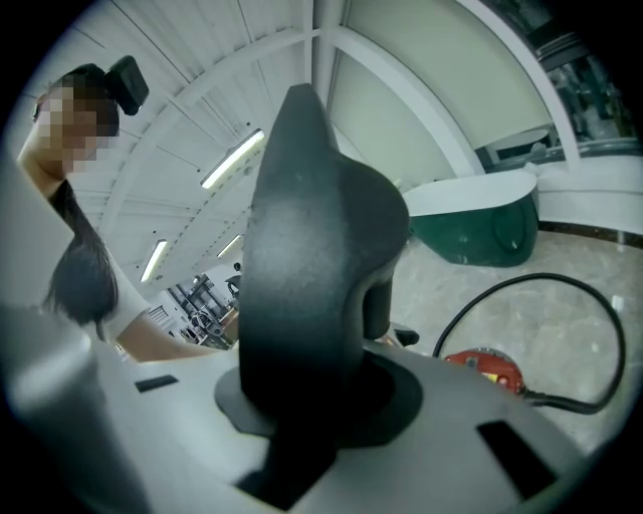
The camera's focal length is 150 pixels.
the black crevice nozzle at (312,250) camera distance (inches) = 2.5
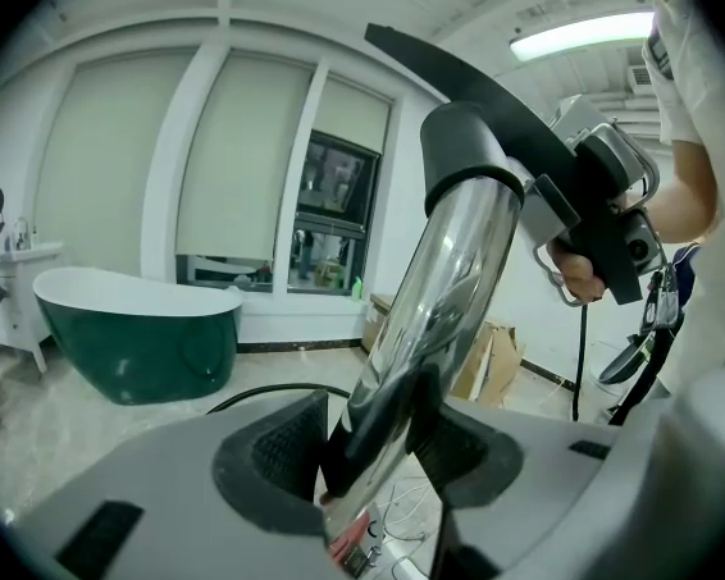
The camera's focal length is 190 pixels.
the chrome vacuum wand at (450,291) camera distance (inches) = 3.1
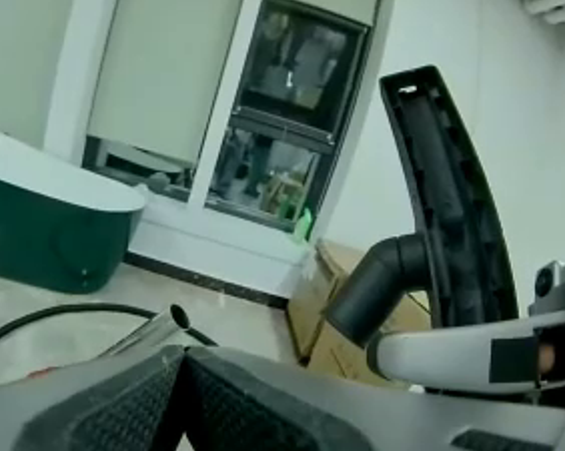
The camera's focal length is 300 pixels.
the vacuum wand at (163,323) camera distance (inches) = 11.4
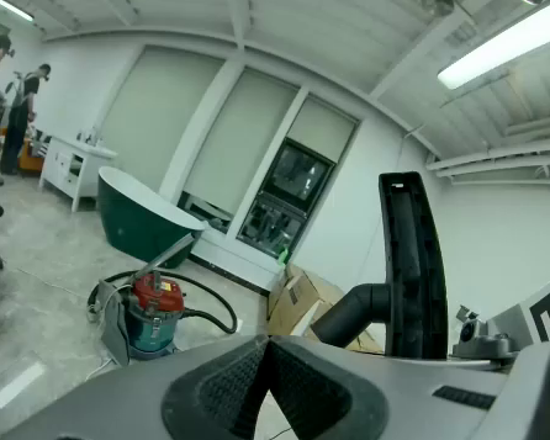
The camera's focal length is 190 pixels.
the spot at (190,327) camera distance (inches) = 42.8
